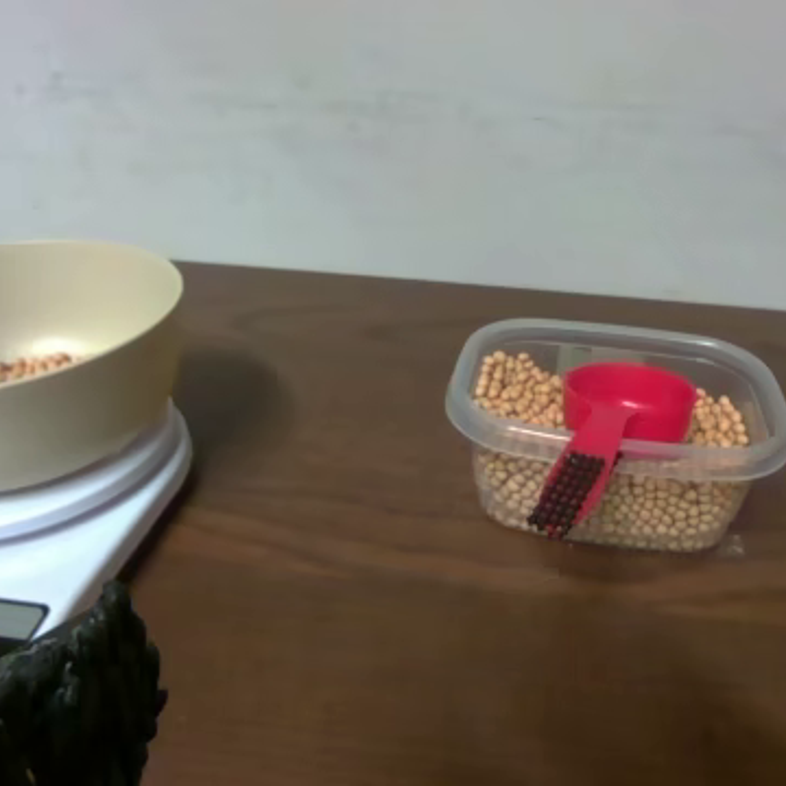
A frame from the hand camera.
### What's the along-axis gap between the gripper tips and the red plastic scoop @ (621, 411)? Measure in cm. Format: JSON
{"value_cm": 22.3}

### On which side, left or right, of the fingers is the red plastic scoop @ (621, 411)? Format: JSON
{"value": "right"}

